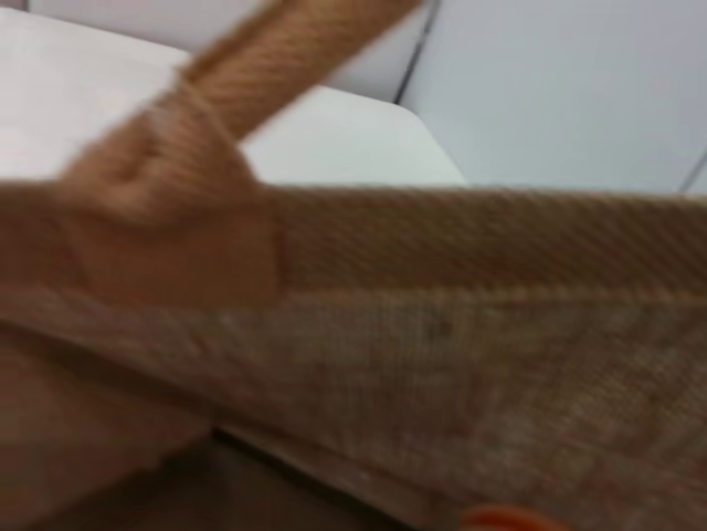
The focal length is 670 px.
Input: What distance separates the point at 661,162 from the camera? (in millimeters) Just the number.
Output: 436
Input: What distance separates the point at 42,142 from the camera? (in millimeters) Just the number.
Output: 424
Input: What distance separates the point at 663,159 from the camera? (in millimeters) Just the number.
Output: 435
